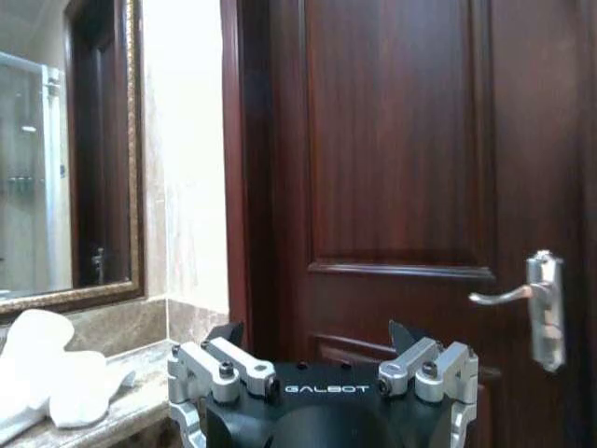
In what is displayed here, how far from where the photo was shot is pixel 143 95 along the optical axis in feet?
3.501

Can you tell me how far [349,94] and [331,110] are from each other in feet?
0.183

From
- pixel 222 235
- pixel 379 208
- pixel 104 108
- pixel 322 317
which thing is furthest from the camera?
pixel 104 108

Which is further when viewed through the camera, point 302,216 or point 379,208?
point 302,216

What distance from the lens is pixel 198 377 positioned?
13.2cm

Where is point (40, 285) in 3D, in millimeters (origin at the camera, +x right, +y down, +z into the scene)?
(-1644, 270, 1920)

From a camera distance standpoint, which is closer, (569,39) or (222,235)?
(569,39)

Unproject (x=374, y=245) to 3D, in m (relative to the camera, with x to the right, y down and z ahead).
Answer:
(0.176, 0.029, 0.717)

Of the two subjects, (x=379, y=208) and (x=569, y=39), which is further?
(x=379, y=208)

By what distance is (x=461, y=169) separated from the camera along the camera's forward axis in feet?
1.960

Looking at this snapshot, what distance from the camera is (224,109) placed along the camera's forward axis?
872mm

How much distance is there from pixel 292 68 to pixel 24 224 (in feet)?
6.930

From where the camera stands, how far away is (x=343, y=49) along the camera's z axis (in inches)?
29.95

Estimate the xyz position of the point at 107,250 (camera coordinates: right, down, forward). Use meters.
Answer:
(-0.994, 0.086, 1.563)

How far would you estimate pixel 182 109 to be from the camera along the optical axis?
106.8cm

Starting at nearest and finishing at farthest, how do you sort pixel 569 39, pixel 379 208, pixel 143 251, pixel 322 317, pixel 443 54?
pixel 569 39 < pixel 443 54 < pixel 379 208 < pixel 322 317 < pixel 143 251

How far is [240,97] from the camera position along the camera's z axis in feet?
2.752

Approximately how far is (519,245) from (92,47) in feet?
7.236

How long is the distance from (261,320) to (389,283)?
37.2 centimetres

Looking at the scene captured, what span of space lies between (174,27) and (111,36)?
0.792 metres

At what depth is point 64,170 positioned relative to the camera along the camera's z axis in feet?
5.751

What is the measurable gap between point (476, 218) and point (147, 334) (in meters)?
1.026

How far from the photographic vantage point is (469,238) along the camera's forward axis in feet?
1.935
